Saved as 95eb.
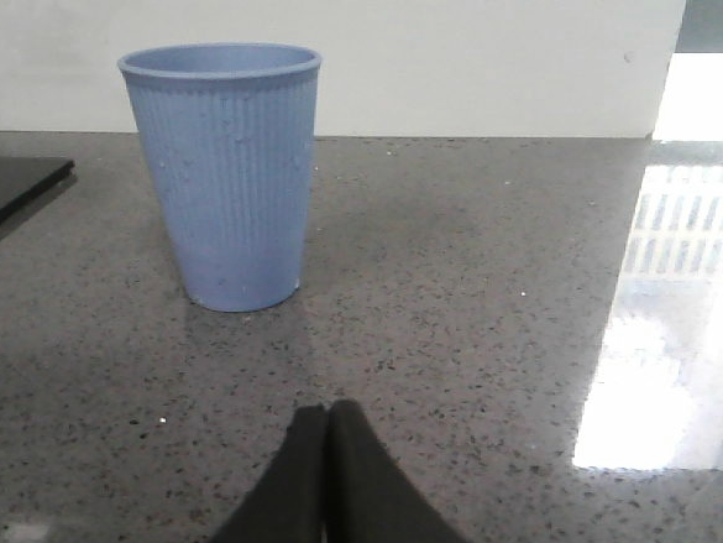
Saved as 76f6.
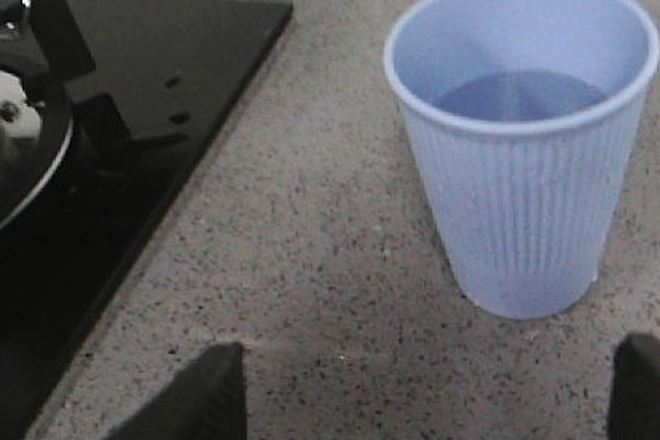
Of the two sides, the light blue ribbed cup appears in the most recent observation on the right.
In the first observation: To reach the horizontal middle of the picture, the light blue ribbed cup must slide right.
